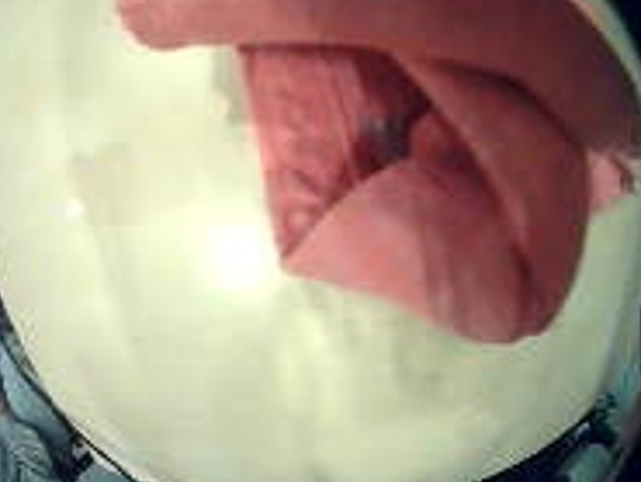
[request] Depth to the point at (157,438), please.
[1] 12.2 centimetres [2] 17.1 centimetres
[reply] 2
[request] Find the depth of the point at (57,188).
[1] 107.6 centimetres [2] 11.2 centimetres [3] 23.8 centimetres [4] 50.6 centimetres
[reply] 2
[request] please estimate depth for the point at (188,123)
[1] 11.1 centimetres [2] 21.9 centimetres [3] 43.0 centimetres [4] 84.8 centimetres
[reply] 1
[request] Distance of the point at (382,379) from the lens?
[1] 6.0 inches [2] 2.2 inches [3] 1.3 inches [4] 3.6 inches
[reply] 1
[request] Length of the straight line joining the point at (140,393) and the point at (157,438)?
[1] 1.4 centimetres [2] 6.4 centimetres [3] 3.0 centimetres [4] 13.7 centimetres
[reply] 2
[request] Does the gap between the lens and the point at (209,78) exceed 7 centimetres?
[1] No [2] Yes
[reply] 2
